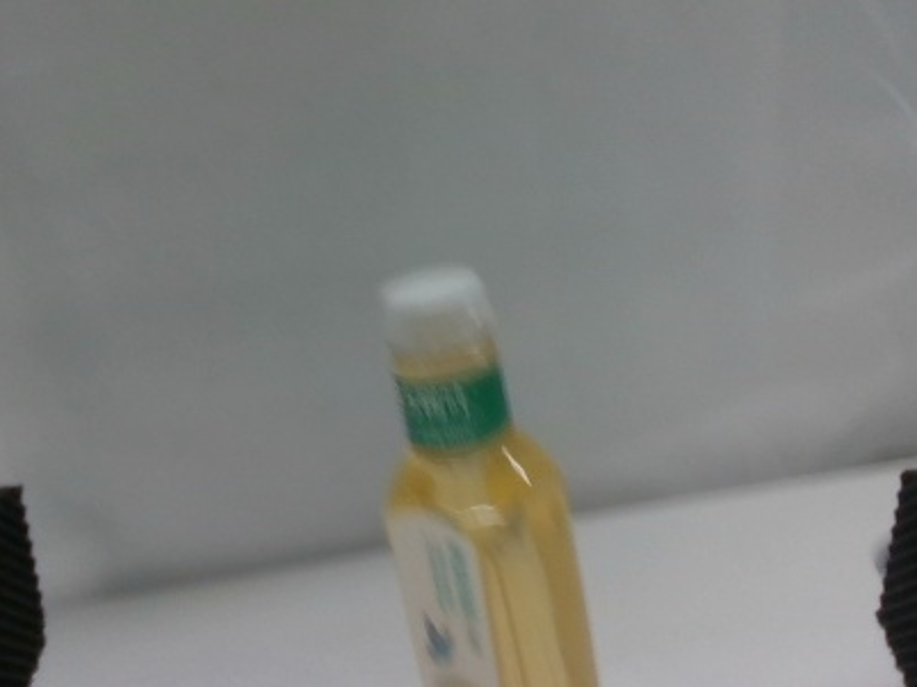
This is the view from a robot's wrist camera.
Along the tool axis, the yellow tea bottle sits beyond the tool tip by 213 mm.
